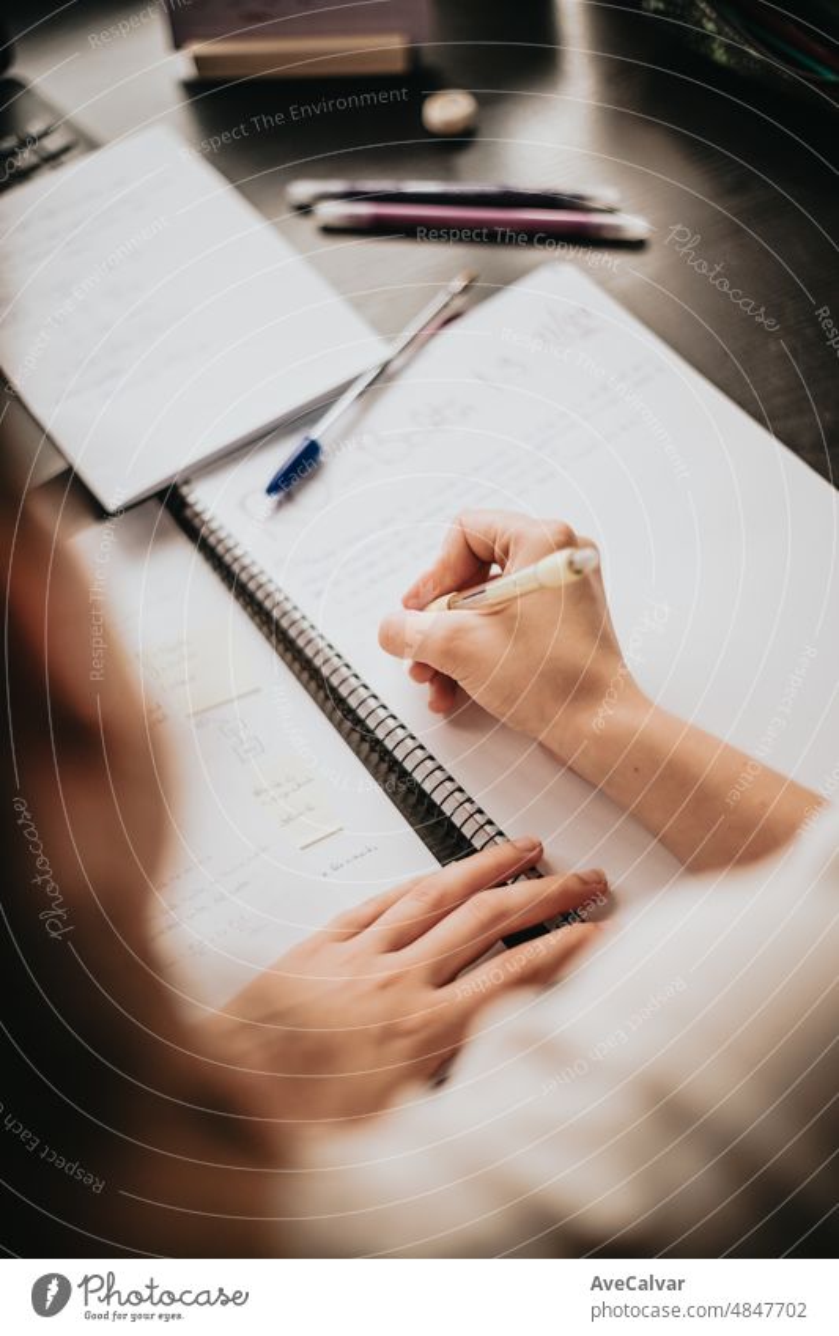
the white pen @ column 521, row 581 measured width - 0.4 in
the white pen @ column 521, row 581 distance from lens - 23.1 in
